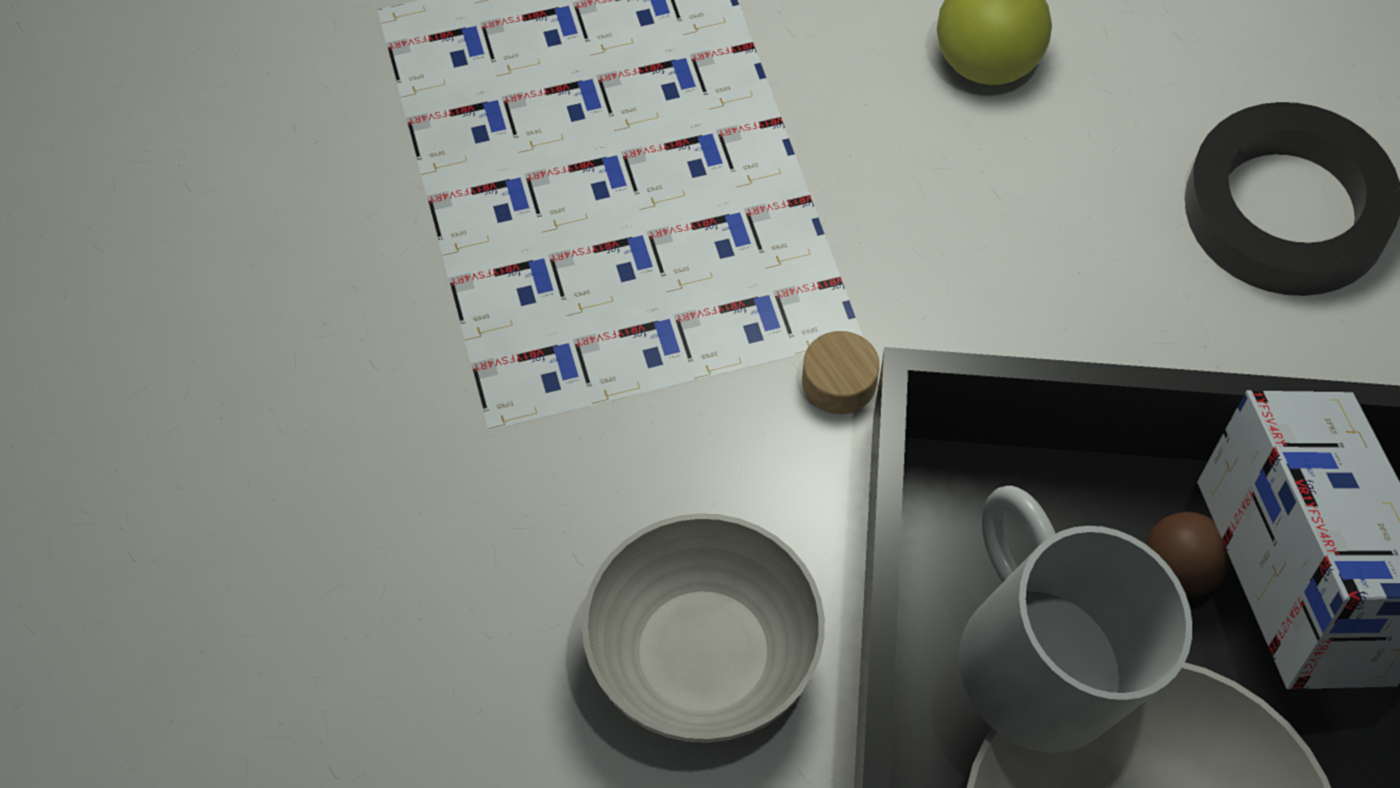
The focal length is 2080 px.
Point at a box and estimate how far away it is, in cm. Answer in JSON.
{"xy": [1312, 535], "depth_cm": 94.9}
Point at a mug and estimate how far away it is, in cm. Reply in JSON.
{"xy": [1079, 623], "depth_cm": 99.3}
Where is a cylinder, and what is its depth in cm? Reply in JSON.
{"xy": [840, 372], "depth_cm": 110.1}
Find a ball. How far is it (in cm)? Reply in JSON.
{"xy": [1191, 551], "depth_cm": 102.5}
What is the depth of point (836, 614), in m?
1.056
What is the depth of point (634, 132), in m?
1.201
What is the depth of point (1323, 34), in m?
1.238
